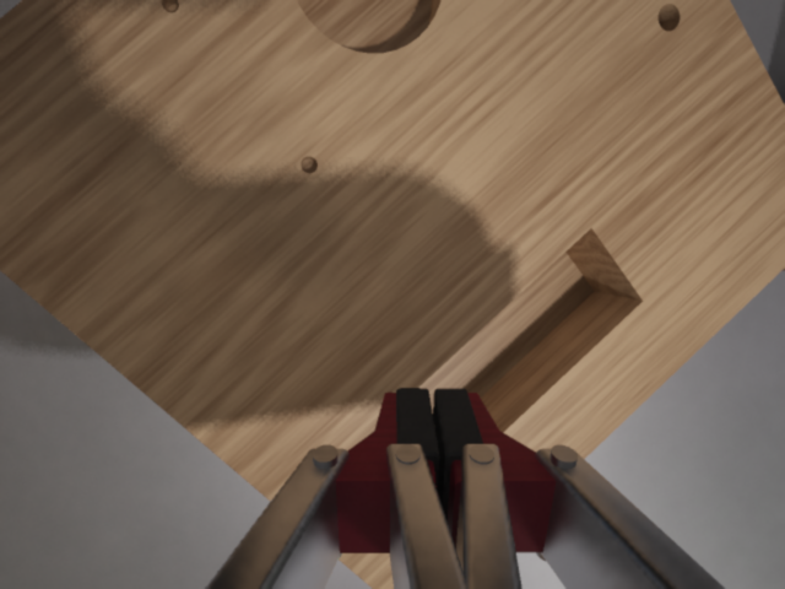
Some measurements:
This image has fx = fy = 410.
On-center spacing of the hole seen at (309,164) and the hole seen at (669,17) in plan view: 12.3 cm
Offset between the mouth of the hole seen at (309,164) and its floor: 0.4 cm
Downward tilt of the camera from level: 77 deg
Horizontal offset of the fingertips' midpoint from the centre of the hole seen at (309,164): 7.1 cm
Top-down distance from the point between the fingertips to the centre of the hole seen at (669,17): 14.3 cm
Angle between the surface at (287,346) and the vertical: 90 deg
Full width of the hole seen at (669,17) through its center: 0.8 cm
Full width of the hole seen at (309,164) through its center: 0.5 cm
